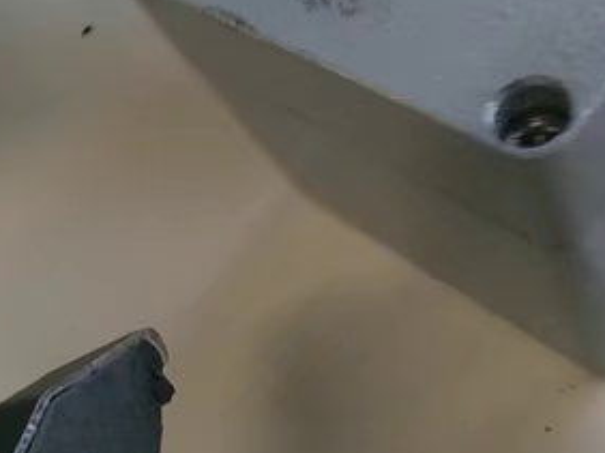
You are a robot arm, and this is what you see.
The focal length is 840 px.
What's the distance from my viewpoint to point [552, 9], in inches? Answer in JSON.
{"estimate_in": 3.2}

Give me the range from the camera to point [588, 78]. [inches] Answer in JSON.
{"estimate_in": 3.1}

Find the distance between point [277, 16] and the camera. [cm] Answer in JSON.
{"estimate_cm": 9.9}

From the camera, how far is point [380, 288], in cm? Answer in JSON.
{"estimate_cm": 15.0}

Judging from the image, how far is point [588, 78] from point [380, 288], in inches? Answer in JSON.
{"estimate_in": 3.0}

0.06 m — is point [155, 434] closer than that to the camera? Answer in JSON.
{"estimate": false}

